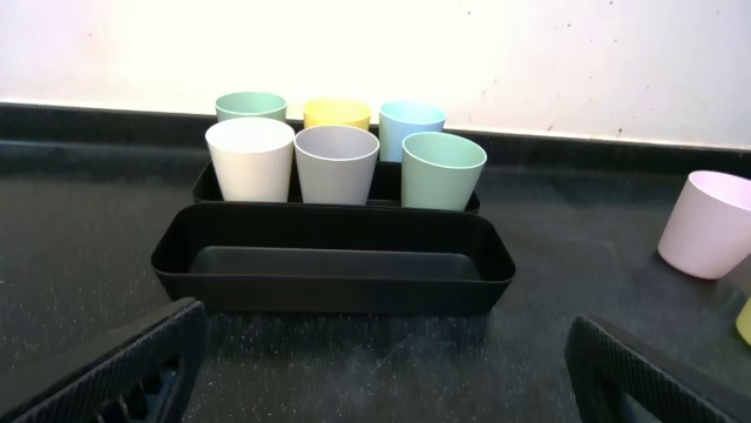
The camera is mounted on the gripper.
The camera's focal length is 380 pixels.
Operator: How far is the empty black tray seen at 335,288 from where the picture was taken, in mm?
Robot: Relative to the camera, the empty black tray seen at 335,288 sits at a depth of 273 millimetres.
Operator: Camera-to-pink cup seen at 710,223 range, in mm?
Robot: In this image, the depth of the pink cup seen at 710,223 is roughly 347 millimetres.
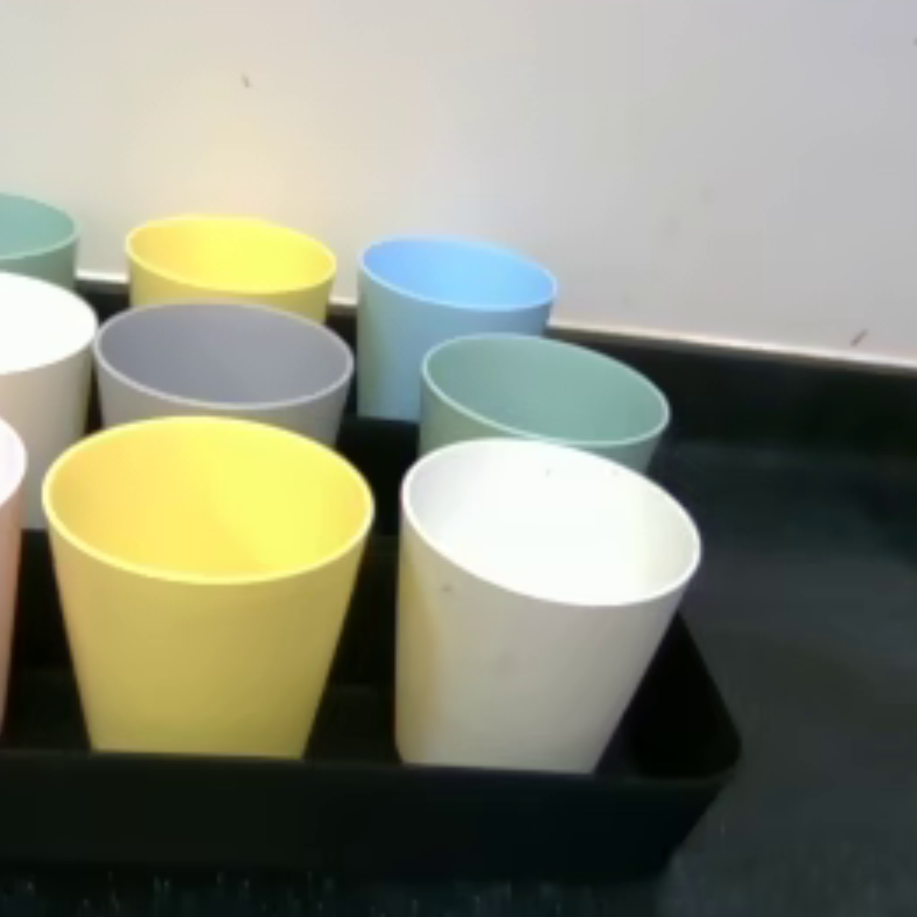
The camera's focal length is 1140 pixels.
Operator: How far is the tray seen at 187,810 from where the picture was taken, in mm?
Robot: Relative to the camera, the tray seen at 187,810 sits at a depth of 274 millimetres.
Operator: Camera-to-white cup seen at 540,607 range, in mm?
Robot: In this image, the depth of the white cup seen at 540,607 is roughly 260 millimetres.
